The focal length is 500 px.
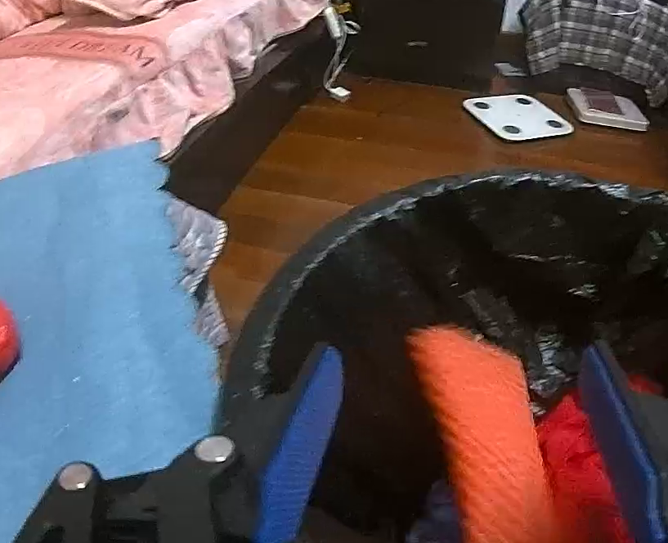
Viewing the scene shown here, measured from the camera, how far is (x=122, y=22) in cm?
88.9

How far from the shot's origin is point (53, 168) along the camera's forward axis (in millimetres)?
385

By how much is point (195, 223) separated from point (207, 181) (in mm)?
590

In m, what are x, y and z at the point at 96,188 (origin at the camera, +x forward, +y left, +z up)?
(0.364, 0.191, 0.060)

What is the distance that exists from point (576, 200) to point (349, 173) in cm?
100.0

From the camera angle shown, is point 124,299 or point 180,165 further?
point 180,165

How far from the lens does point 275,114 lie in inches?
53.25

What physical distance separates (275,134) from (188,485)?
1.42 meters

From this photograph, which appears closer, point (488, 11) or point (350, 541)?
point (350, 541)

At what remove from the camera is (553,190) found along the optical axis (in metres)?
0.32

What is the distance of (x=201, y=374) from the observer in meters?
0.26

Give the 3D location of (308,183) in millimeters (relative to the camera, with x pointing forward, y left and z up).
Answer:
(1257, 67, 218)

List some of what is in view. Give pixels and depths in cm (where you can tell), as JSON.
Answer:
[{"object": "table", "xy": [74, 267], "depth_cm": 30.0}, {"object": "white scale", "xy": [517, 116], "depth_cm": 150.9}, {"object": "black liner", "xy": [459, 202], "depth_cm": 32.2}, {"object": "orange foam net", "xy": [487, 447]}, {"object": "dark nightstand", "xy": [434, 14], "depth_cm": 151.6}, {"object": "plaid bag", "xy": [606, 38], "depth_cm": 146.1}]

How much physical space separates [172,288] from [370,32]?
158.2 centimetres

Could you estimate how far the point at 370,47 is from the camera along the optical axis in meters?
1.66

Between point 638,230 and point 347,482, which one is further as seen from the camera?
point 638,230

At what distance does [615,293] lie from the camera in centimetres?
32.5

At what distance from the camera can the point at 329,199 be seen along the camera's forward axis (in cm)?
120.9
